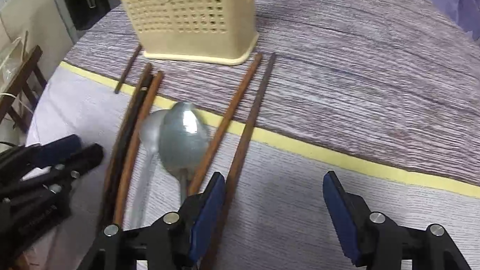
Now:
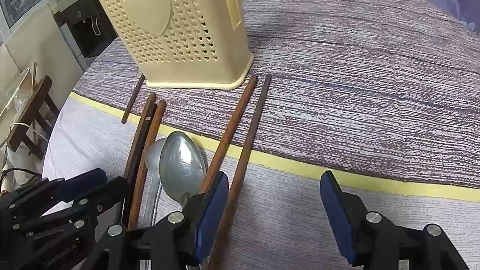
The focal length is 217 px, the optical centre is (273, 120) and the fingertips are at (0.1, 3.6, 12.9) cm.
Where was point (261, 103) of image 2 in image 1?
[266, 81]
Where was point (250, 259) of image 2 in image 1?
[251, 243]
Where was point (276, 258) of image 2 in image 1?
[279, 242]
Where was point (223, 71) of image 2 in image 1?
[228, 45]
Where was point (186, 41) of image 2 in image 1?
[195, 10]
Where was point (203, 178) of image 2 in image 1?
[205, 151]
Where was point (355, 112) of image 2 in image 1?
[360, 98]
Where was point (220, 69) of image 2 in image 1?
[226, 43]
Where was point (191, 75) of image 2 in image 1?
[193, 47]
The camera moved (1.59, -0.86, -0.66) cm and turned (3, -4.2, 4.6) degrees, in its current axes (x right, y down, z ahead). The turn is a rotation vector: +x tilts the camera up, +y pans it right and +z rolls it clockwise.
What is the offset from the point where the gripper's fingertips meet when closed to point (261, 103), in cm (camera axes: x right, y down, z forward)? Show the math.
Same point in image 1: (266, 81)
Lens distortion: small
With the camera's turn undone = (266, 81) rotated by (-3, 4.2, -4.6) degrees = (279, 93)
Disparity in x = 279 − 261 = 18 px
Pixels from centre = 279 − 273 = 6 px
Depth = (focal length × move right − pixels from centre × move ahead) / disparity = (217 × 1.59 − 6 × (-0.66)) / 18 = (345.03 − (-3.96)) / 18 = 348.99 / 18 = 19.4 cm
Right of the camera = (x − centre x) × depth / focal length = (261 − 273) × 19.4 / 217 = -1.1 cm
Down from the camera = (y − centre y) × depth / focal length = (103 − 120) × 19.4 / 217 = -1.5 cm
From the fingertips = (right, down, depth) − fingertips = (-1.1, -1.5, 19.4) − (0.1, 3.6, 12.9) = (-1.2, -5.1, 6.5) cm
Between the fingers? no
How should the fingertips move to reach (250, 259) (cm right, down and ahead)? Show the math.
Same point in image 1: (251, 243)
Lens distortion: too large to triangulate
Depth by eye ≈ 11.3 cm
Right of the camera ≈ -1.5 cm
Down from the camera ≈ 8.5 cm
From the fingertips = (right, down, depth) − fingertips = (-1.5, 8.5, 11.3) − (0.1, 3.6, 12.9) = (-1.6, 4.9, -1.6) cm
Between the fingers? no
